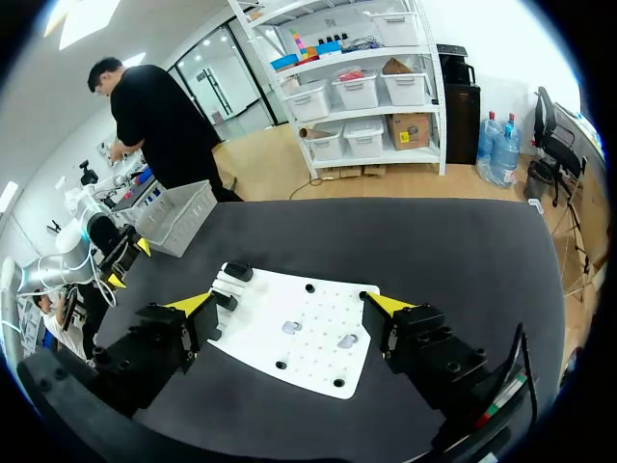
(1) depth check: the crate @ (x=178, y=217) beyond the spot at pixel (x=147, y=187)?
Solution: No.
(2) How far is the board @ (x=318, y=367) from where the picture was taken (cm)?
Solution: 21.1cm.
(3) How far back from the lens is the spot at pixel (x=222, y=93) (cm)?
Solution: 311.2cm.
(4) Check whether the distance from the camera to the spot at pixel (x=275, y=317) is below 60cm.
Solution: Yes.
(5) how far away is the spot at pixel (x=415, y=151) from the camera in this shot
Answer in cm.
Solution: 136.3cm.
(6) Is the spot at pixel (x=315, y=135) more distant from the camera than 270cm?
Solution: No.
